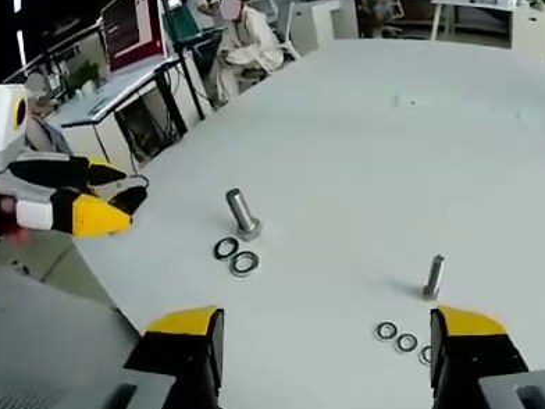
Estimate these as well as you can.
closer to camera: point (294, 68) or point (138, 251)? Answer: Point (138, 251).
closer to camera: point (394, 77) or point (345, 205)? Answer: Point (345, 205).
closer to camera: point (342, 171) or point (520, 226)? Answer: Point (520, 226).
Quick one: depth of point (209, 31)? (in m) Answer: 1.898 metres.
